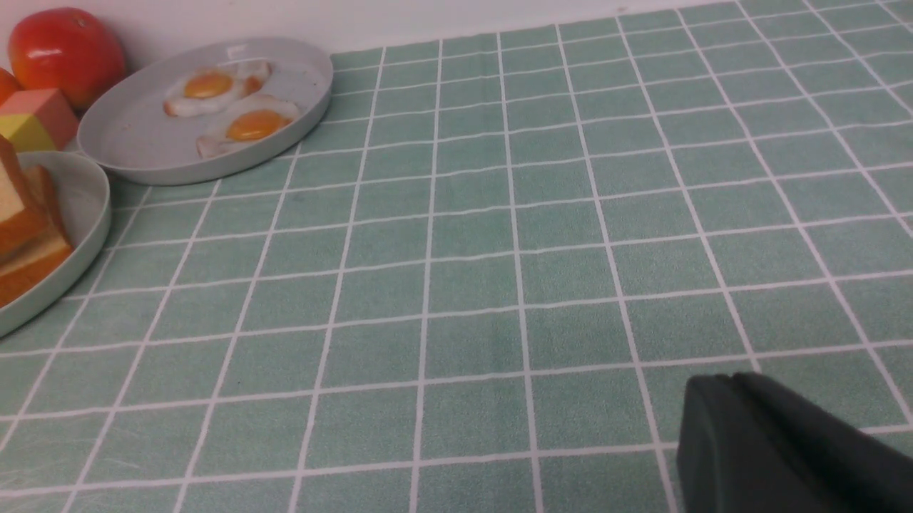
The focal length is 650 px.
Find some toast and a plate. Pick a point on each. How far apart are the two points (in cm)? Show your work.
Toast: at (39, 257), depth: about 36.5 cm
Plate: at (138, 141), depth: about 47.8 cm
Offset across the image: about 8.7 cm
Depth offset = 47.8 - 36.5 = 11.3 cm
Total distance = sqrt(offset across the image^2 + depth offset^2) = sqrt(8.7^2 + 11.3^2) = 14.3 cm
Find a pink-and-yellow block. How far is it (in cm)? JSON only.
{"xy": [39, 123], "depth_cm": 46.7}
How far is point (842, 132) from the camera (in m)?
0.387
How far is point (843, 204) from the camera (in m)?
0.343
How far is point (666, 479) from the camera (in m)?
0.246
